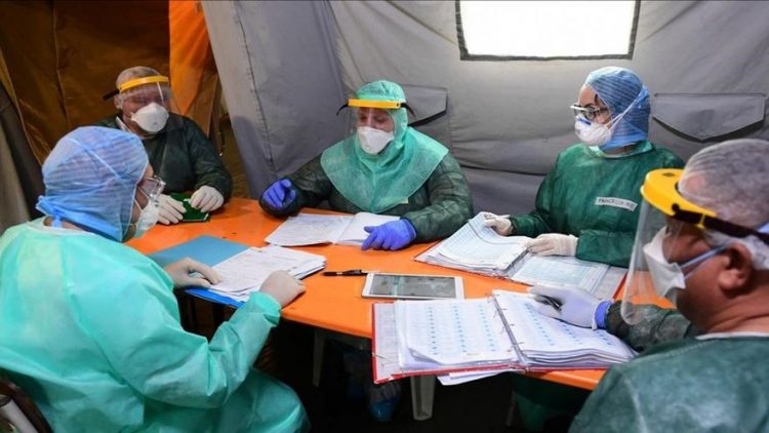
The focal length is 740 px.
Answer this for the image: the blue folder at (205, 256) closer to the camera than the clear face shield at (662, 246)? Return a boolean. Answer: false
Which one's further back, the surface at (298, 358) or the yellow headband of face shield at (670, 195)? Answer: the surface at (298, 358)
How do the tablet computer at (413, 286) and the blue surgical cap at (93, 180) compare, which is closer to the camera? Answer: the blue surgical cap
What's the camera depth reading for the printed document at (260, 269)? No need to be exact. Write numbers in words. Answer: one hundred seventy-two centimetres
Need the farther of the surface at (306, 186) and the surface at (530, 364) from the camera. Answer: the surface at (306, 186)
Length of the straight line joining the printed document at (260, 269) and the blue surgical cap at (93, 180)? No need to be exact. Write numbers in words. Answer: fifty centimetres
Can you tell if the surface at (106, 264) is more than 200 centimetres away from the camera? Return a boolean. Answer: false
